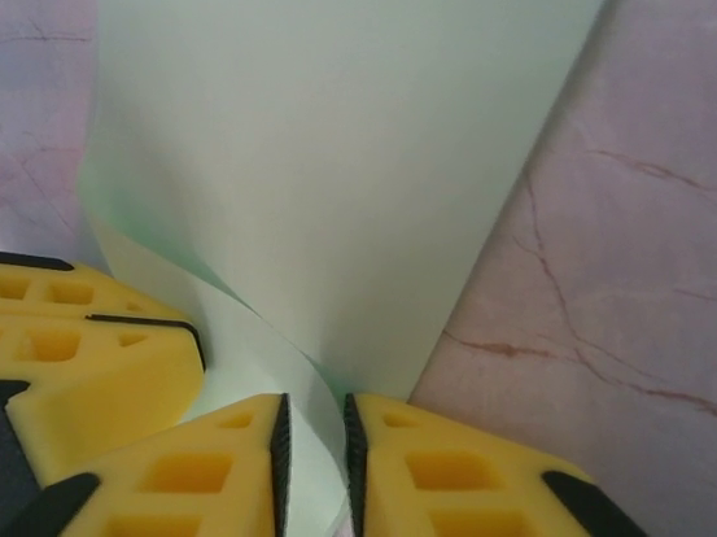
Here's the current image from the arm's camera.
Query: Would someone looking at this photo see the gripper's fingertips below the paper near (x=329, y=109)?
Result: yes
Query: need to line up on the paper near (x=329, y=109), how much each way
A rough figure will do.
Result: 2 mm right; 53 mm up
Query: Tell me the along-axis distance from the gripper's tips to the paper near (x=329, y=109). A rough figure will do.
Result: 15 mm
